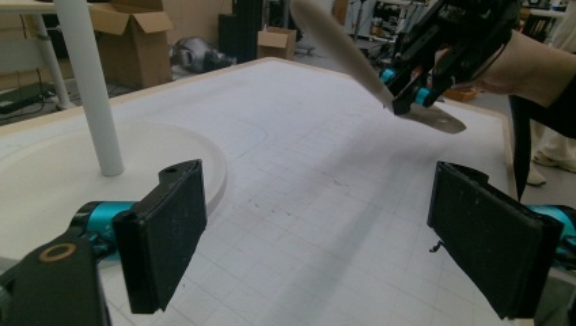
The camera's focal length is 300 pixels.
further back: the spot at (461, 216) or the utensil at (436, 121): The utensil at (436, 121)
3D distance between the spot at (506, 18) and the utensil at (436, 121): 117 mm
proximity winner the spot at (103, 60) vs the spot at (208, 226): The spot at (208, 226)
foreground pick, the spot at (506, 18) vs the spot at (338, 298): The spot at (338, 298)
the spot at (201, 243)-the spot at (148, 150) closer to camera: The spot at (201, 243)
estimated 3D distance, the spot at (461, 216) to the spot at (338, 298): 138 mm
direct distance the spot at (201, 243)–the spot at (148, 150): 139 mm
